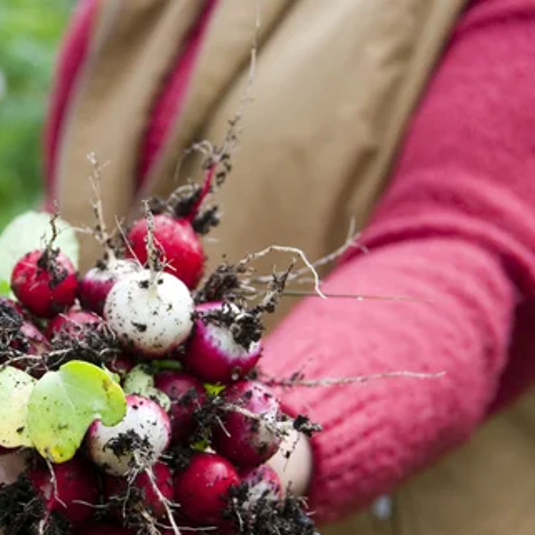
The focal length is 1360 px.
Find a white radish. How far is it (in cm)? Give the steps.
Pixel: (150, 312)
Opposite edges: (109, 294), (190, 330)
Span in pixels = √((190 - 109)² + (330 - 294)²) = 89 px
Physical span ≈ 3.0 cm
Distance = focal length · physical span / span in pixels = 1360 · 3.0 / 89 = 45.8 cm
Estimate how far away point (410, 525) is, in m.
0.577
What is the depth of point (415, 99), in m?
0.562
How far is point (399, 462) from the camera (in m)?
0.495
